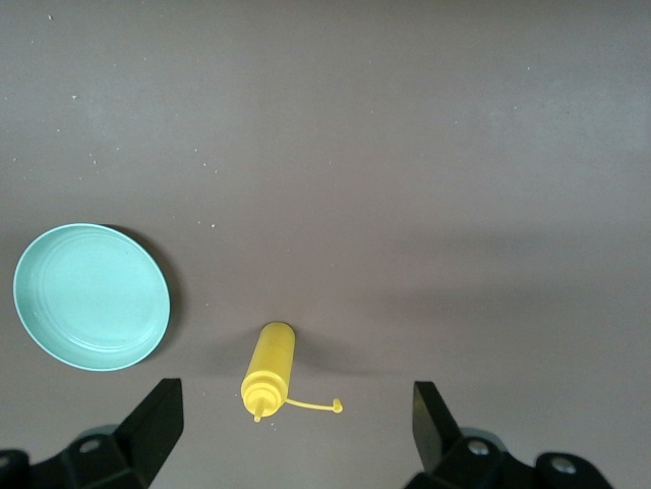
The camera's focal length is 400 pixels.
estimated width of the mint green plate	20 cm
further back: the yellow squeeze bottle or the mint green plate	the mint green plate
